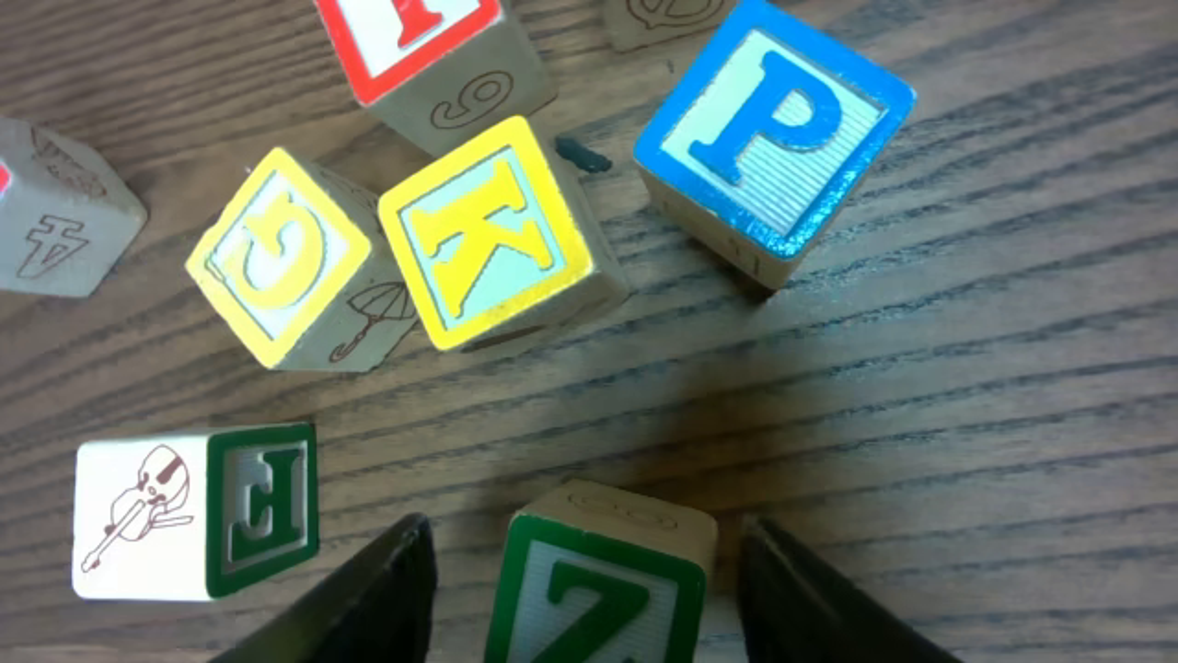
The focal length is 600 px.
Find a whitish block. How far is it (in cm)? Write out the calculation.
Position in the image: (194, 500)
Edge pixels: (188, 433), (199, 598)
Size in pixels = sqrt((199 - 188)^2 + (598 - 433)^2) = 165 px
Real size ≈ 2.9 cm
Distance = focal length * real size / size in pixels = 600 * 2.9 / 165 = 10.5 cm
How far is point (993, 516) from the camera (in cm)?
10.1
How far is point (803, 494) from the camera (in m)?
0.108
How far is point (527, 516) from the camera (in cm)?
8.3
